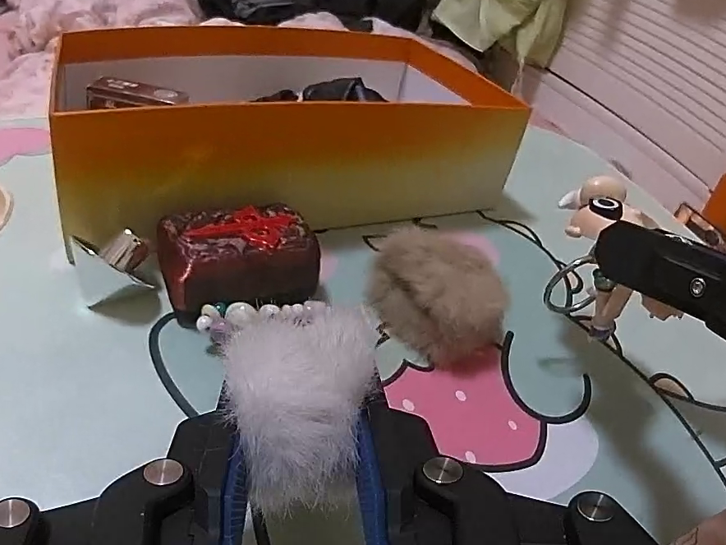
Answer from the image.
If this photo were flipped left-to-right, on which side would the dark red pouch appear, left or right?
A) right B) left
A) right
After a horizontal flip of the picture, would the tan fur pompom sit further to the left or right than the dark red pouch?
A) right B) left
B) left
